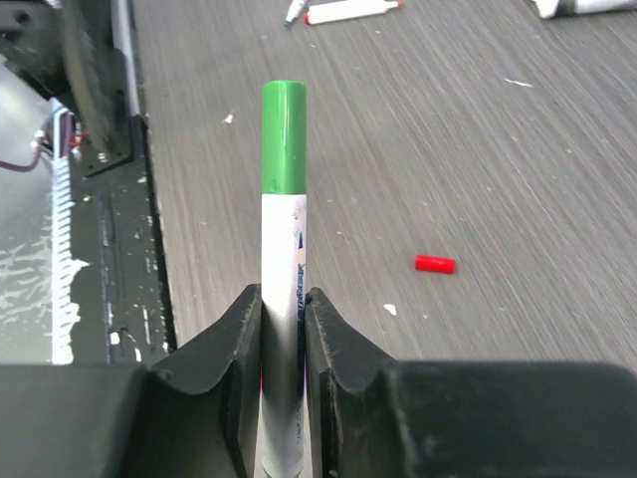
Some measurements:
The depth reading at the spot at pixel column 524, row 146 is 0.378 metres.
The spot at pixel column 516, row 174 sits 0.370 metres from the camera.
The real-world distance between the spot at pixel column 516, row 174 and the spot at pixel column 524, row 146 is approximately 0.028 metres.
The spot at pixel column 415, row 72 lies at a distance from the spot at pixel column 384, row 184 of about 0.131 metres.
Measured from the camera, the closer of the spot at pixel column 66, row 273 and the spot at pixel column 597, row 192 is the spot at pixel column 597, row 192.
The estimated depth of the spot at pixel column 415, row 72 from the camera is 0.440 metres.
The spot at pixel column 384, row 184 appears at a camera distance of 0.397 metres.
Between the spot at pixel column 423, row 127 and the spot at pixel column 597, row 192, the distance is 0.151 metres.
